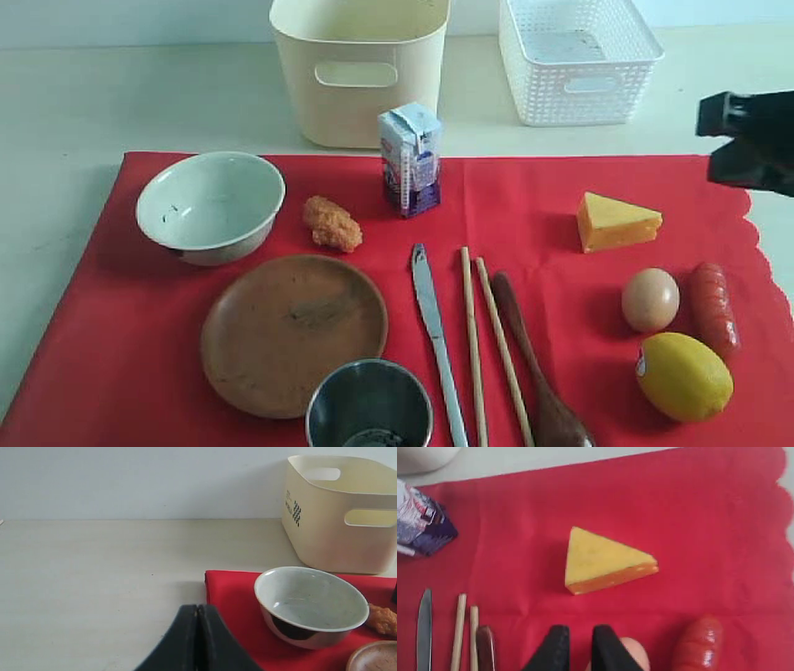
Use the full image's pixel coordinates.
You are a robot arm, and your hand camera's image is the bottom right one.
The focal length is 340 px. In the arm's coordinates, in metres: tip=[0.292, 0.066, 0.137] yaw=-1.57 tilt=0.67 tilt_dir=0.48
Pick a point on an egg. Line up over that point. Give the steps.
Egg: pixel (640, 652)
Where the gripper would land: (646, 643)
Gap right in the image ≈ 0.000 m
Gap up in the image ≈ -0.005 m
Image right, in the arm's axes = (cos(yaw), sin(yaw)) = (cos(-1.57), sin(-1.57)) = (0.001, -1.000)
Image up, in the arm's axes = (-sin(yaw), cos(yaw)) = (1.000, 0.001)
Move = gap right * image right + gap up * image up = 0.000 * (0.001, -1.000) + (-0.005) * (1.000, 0.001) = (-0.005, 0.000) m
Goal = tip + move = (0.292, 0.066) + (-0.005, 0.000) = (0.287, 0.066) m
Length of the move = sqrt((-0.005)^2 + 0.000^2) = 0.005 m
Already lined up (within 0.02 m)? 0.005 < 0.02, so yes
